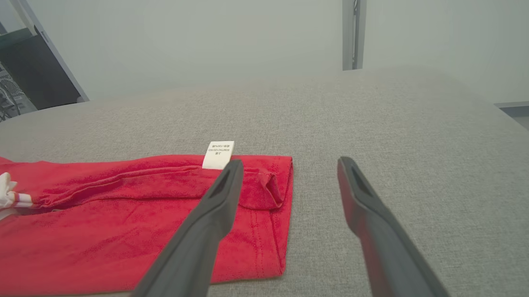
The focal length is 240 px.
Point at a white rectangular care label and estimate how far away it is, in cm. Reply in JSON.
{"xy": [218, 155], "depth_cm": 22.8}
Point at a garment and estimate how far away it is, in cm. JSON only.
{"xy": [80, 246], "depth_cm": 20.5}
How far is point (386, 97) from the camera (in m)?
0.357
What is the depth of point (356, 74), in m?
0.453
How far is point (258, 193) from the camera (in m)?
0.212
